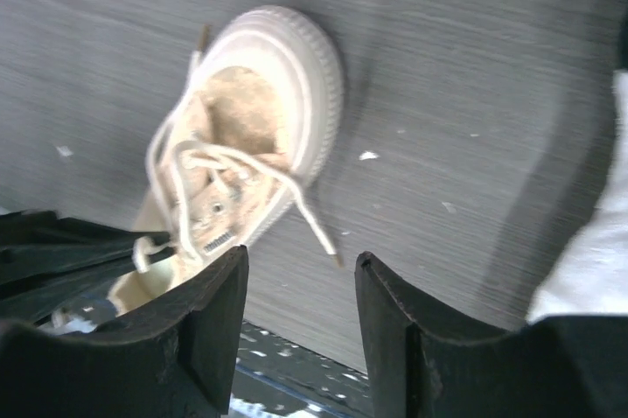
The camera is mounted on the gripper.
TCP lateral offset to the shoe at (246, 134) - Left: 4 cm
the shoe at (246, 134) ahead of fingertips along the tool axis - 11 cm
